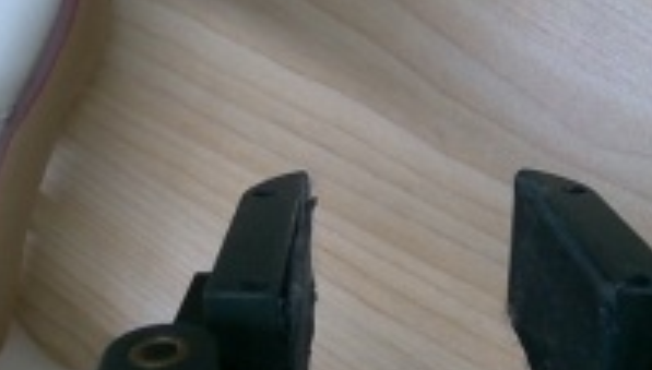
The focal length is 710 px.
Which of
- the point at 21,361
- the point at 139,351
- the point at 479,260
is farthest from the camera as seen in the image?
the point at 479,260

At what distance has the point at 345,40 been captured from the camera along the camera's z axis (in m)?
0.191

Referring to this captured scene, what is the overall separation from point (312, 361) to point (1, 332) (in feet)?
0.245

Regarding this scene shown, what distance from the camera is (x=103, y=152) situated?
19.2cm

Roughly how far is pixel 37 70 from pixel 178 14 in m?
0.065

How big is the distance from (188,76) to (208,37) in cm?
1.2

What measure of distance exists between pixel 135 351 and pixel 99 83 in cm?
13.6

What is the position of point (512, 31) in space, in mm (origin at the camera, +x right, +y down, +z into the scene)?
(50, -42, 190)

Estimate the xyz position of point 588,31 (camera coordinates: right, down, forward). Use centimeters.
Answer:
(7.1, -4.2, 18.9)

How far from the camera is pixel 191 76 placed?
19.2 cm

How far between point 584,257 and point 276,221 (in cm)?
3.7

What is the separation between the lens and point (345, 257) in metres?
0.188

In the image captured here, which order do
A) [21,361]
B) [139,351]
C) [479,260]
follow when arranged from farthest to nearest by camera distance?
[479,260] > [21,361] > [139,351]

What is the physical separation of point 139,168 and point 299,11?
0.060m

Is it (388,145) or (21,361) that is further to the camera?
(388,145)

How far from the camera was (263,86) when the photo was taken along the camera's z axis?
0.191m

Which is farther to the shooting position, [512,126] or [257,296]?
[512,126]

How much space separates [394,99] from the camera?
190mm

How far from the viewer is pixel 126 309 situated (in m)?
0.189

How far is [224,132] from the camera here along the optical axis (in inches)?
7.51

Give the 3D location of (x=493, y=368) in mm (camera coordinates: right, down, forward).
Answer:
(44, 48, 185)

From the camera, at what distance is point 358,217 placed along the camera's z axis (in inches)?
7.41
